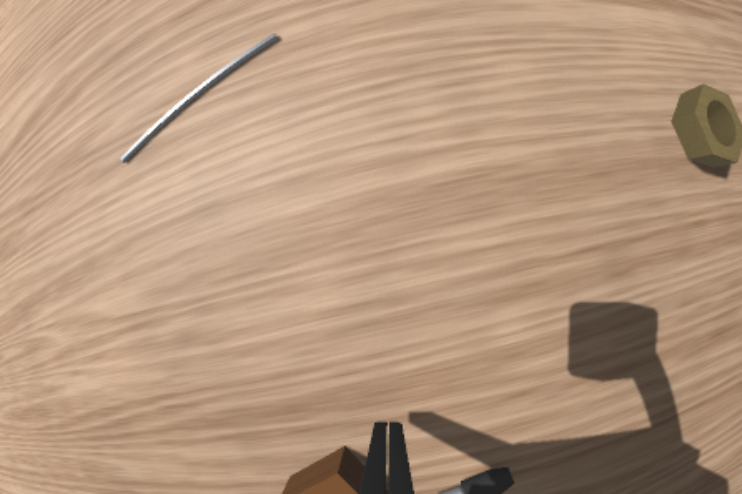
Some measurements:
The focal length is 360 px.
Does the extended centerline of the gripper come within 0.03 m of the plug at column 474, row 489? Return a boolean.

False

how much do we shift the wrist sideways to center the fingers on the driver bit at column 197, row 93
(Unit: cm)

Maybe 7.7 cm left.

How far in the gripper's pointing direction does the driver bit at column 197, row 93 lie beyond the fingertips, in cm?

Something like 2.2 cm.

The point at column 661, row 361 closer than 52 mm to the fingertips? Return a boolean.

False

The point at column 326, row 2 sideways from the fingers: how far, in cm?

2.5 cm left or so.

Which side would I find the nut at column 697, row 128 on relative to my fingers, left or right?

Right, no doubt.

